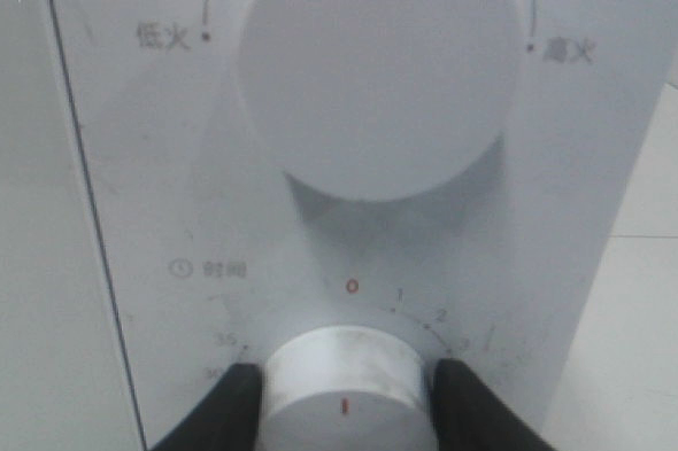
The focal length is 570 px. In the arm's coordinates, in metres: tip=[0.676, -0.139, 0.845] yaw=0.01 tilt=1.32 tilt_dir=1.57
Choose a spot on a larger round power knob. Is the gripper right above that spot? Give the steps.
Larger round power knob: at (375, 93)
Spot straight below the gripper: (340, 402)
Offset right in the image ≈ -0.001 m
Offset up in the image ≈ -0.008 m, ignoring height (the point only appears above the landing spot because of the viewpoint)
Image right, in the arm's axes = (cos(yaw), sin(yaw)) = (cos(0.01), sin(0.01)) = (1.000, 0.010)
Image up, in the arm's axes = (-sin(yaw), cos(yaw)) = (-0.010, 1.000)
Move = offset right × image right + offset up × image up = -0.001 × (1.000, 0.010) + (-0.008) × (-0.010, 1.000) = (-0.001, -0.008) m
Goal = tip + move = (0.676, -0.139) + (-0.001, -0.008) = (0.675, -0.147) m
Distance to move = √((-0.001)² + (-0.008)²) = 0.008 m
Lined up (within 0.02 m)? 0.008 < 0.02, so yes
